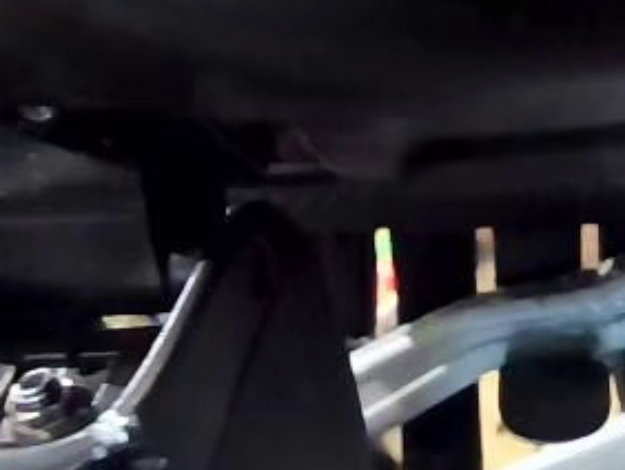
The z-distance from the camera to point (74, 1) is 5.1 centimetres.
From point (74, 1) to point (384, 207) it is 4.1 centimetres.
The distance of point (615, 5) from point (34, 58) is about 4.3 centimetres.
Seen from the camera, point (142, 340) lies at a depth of 6.3 centimetres.
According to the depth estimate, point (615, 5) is 4.8 centimetres from the camera.
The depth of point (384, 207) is 8.2 centimetres.
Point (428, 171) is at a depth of 6.2 centimetres.
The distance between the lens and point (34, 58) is 5.6 centimetres.
